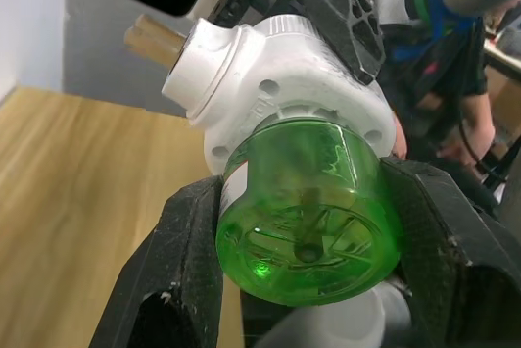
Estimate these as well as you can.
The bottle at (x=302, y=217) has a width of 40 mm.
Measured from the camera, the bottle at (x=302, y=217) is 83 mm away.
